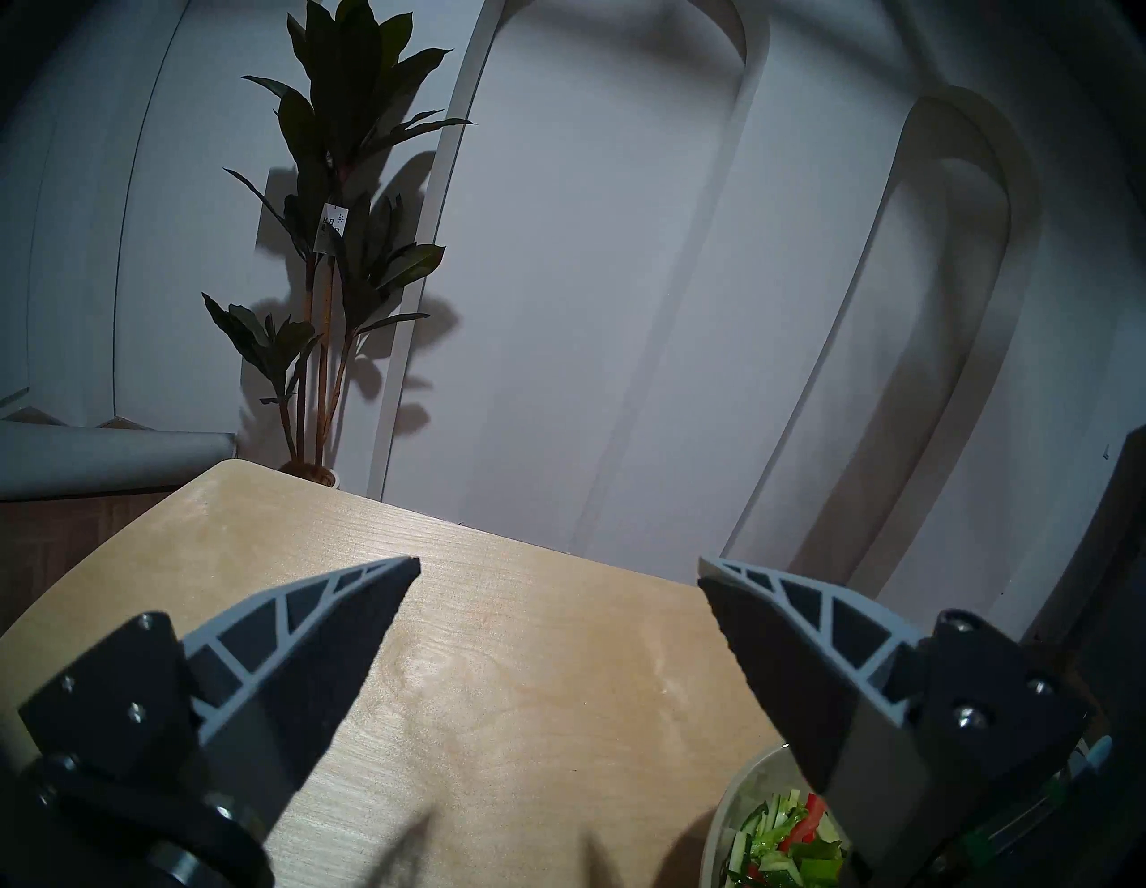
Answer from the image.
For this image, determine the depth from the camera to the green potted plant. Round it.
It's roughly 0.81 meters from the lens.
